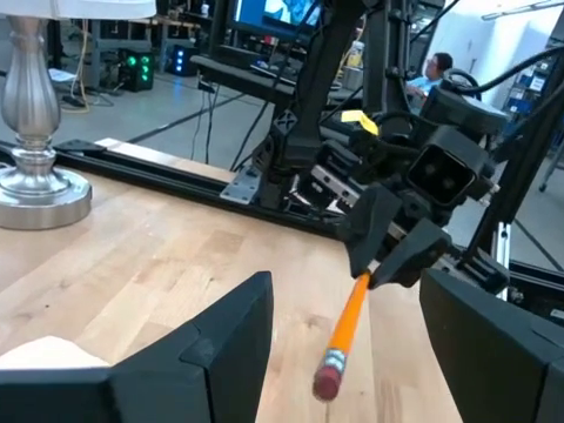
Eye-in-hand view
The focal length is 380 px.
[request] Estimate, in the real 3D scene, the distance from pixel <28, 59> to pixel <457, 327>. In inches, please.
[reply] 20.5 in
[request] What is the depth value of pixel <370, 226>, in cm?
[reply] 27.1 cm
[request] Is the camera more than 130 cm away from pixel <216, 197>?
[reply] nope
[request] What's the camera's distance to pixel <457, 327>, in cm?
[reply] 8.1 cm
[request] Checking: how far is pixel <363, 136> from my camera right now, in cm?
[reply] 40.0 cm
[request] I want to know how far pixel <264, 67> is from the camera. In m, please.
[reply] 1.219 m
